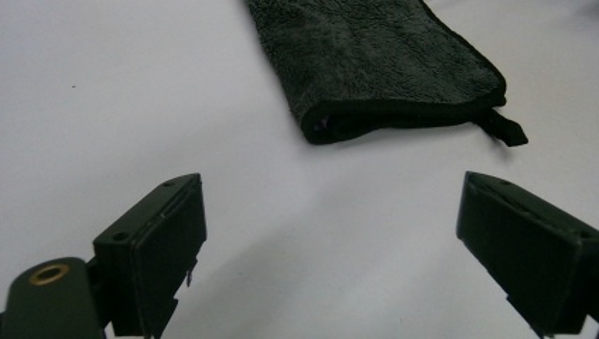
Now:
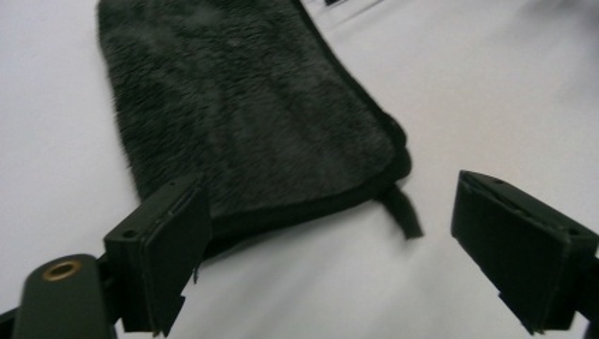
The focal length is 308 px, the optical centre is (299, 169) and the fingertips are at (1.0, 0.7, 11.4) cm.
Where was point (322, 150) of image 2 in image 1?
[438, 74]
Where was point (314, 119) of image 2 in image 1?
[428, 52]
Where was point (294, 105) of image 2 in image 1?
[410, 40]
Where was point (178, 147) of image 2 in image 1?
[324, 53]
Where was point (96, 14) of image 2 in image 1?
out of view
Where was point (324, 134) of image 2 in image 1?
[437, 63]
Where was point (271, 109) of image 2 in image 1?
[392, 41]
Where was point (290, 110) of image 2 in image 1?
[407, 44]
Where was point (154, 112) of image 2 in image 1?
[297, 28]
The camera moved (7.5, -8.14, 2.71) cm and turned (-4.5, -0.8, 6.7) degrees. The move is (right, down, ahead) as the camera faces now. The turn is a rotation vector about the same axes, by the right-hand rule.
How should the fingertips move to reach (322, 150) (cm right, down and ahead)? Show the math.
In image 1: (438, 74)
Lens distortion: small
Without the rotation = (438, 74) rotated by (4.5, 0.8, -6.7) degrees = (434, 30)
Disparity in y = 30 − 150 = -120 px
Pixels from centre = 30 − 169 = -139 px
Depth = (focal length × move down − pixels from centre × move ahead) ÷ disparity = (308 × (-8.14) − (-139) × 2.71) ÷ (-120) = (-2507.12 − (-376.69)) ÷ (-120) = -2130.43 ÷ (-120) = 17.8 cm
Right of the camera = (x − centre x) × depth ÷ focal length = (322 − 299) × 17.8 ÷ 308 = 1.3 cm
Down from the camera = (y − centre y) × depth ÷ focal length = (150 − 169) × 17.8 ÷ 308 = -1.1 cm
From the fingertips = (right, down, depth) − fingertips = (1.3, -1.1, 17.8) − (1.0, 0.7, 11.4) = (0.3, -1.8, 6.4) cm
Between the fingers? no
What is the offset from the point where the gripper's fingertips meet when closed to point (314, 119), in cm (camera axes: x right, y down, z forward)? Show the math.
In image 1: (428, 52)
Lens distortion: small
Without the rotation = (428, 52) rotated by (4.5, 0.8, -6.7) degrees = (421, 7)
Disparity in y = 7 − 119 = -112 px
Pixels from centre = 7 − 169 = -162 px
Depth = (focal length × move down − pixels from centre × move ahead) ÷ disparity = (308 × (-8.14) − (-162) × 2.71) ÷ (-112) = (-2507.12 − (-439.02)) ÷ (-112) = -2068.1 ÷ (-112) = 18.5 cm
Right of the camera = (x − centre x) × depth ÷ focal length = (314 − 299) × 18.5 ÷ 308 = 0.9 cm
Down from the camera = (y − centre y) × depth ÷ focal length = (119 − 169) × 18.5 ÷ 308 = -3.0 cm
From the fingertips = (right, down, depth) − fingertips = (0.9, -3.0, 18.5) − (1.0, 0.7, 11.4) = (-0.1, -3.7, 7.1) cm
Between the fingers? no
